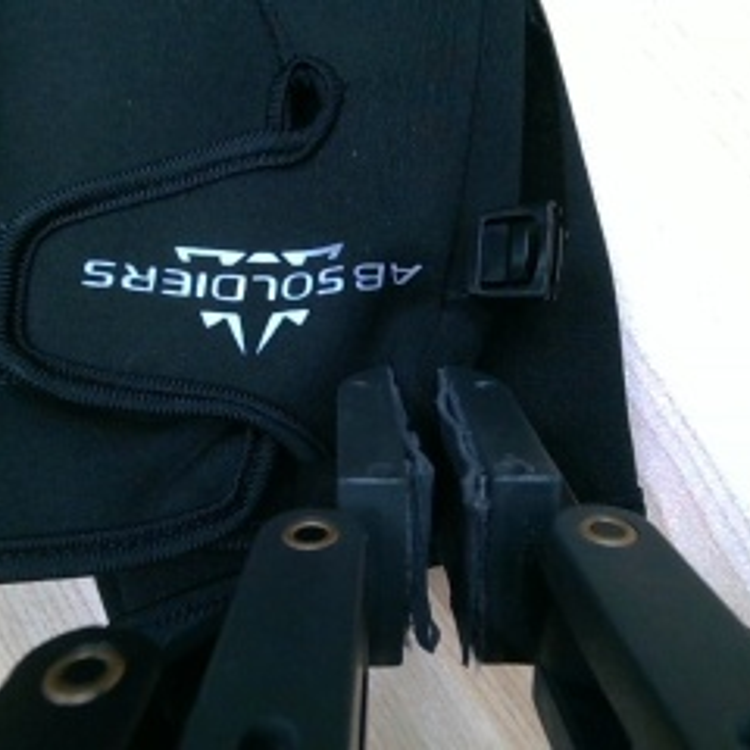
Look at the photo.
What's the minimum gripper opening that fits around the small black buckle @ [517, 270]?
[a] 1.0 centimeters [b] 2.2 centimeters
[a]
How far is the small black buckle @ [517, 270] from where the picture was taken?
[a] 8.7 centimeters [b] 5.2 centimeters
[a]
